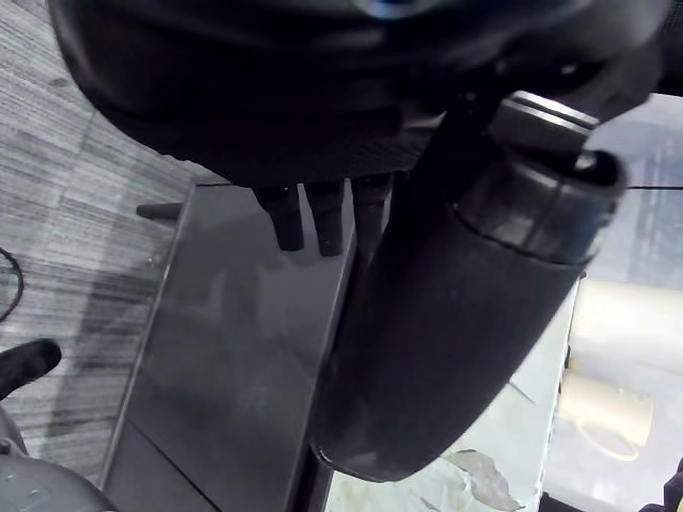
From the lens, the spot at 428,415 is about 6.5 cm away.
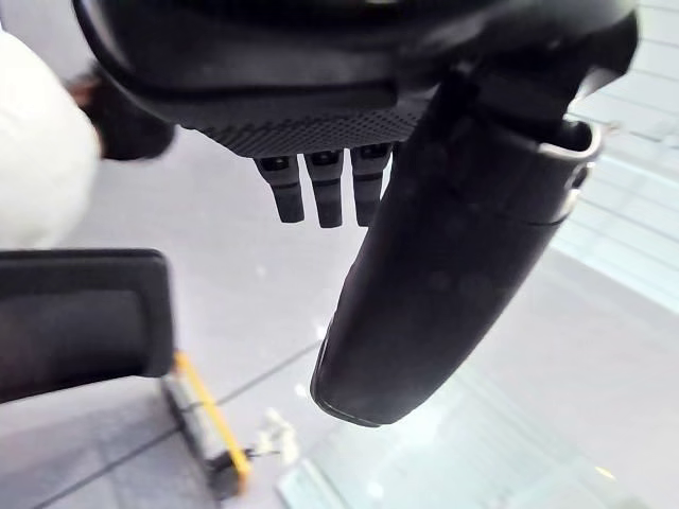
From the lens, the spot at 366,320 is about 7.0 cm away.
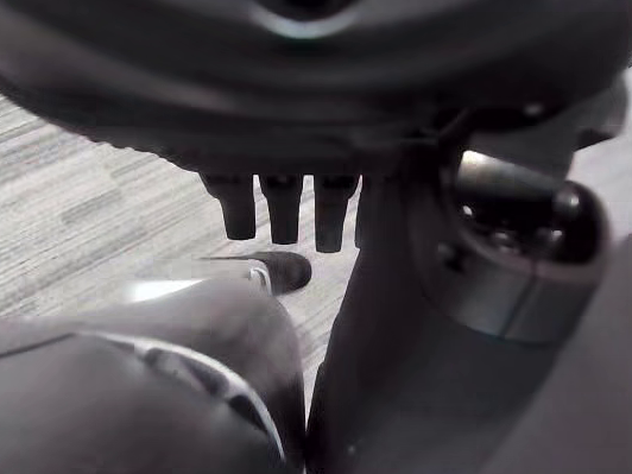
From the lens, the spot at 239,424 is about 9.7 cm away.
